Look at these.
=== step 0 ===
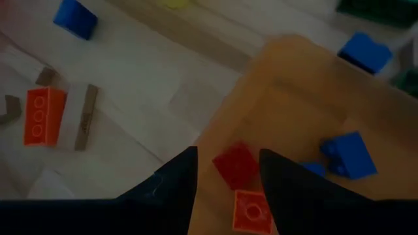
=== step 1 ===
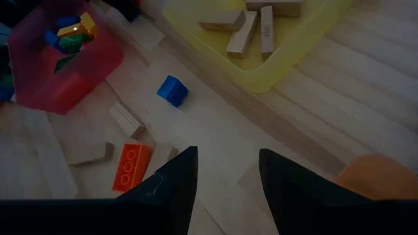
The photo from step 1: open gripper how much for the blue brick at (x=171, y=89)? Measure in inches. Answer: About 1.4 in.
